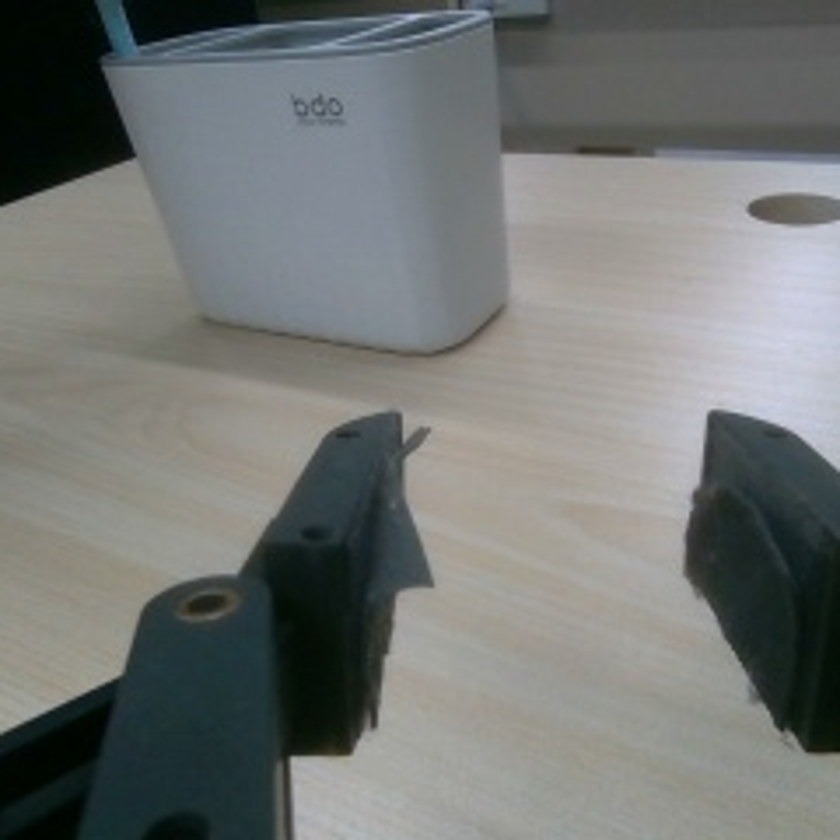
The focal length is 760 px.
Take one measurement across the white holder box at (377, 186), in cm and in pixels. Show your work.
Actual span ≈ 14.0 cm
Opposite edges: (159, 203), (498, 177)
Span in pixels = sqrt((498 - 159)^2 + (203 - 177)^2) = 340 px
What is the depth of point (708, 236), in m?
0.372
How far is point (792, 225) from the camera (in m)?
0.373
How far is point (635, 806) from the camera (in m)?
0.144
